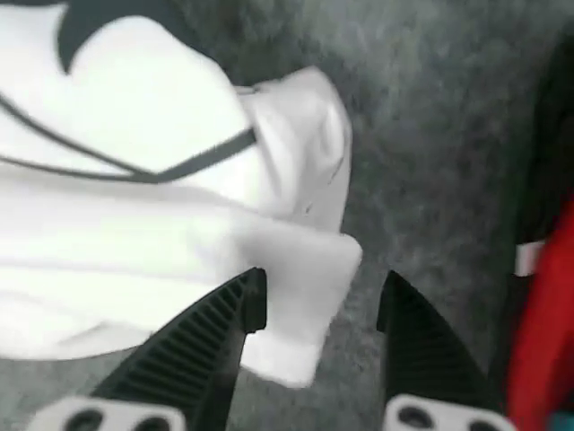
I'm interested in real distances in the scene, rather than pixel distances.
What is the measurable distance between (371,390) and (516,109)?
0.137 m

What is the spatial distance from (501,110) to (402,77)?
42mm

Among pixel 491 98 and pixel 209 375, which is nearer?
pixel 209 375

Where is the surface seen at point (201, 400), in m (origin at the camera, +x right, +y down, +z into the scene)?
(-0.019, 0.037, 0.082)

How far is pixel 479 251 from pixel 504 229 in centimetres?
1.4

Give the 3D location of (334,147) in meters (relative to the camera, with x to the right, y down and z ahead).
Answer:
(0.015, -0.026, 0.152)

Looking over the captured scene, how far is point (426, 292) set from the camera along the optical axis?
0.588 ft

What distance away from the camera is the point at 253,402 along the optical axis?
0.191 metres

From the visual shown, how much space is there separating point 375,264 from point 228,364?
0.305 ft

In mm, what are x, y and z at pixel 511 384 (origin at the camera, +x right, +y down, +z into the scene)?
(89, 69, 167)

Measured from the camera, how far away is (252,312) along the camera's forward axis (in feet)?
0.390

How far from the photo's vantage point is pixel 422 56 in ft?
0.497

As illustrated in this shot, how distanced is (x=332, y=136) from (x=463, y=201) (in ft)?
0.208

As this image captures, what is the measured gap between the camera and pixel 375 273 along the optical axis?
0.176 metres

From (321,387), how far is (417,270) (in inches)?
2.80

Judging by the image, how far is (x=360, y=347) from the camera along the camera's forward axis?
0.609 ft

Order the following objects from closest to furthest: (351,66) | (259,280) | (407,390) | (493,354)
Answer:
(407,390)
(259,280)
(351,66)
(493,354)

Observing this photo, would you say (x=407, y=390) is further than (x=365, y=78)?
No

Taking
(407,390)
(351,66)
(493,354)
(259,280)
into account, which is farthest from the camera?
(493,354)

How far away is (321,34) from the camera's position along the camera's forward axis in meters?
0.148

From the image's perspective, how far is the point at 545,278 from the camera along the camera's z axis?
5.79 inches

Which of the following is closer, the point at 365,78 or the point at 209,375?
the point at 209,375

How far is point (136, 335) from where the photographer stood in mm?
176
